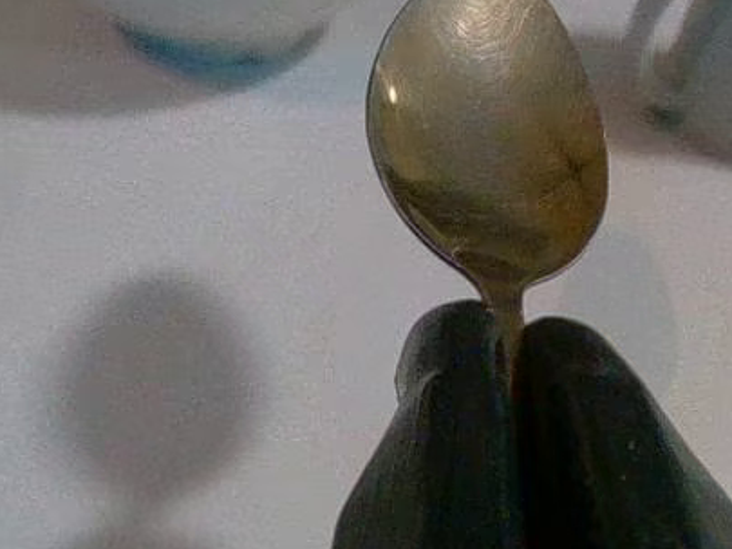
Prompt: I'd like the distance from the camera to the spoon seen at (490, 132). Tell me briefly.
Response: 11.8 centimetres from the camera.

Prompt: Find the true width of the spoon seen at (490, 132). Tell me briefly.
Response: My estimate is 4.9 centimetres.

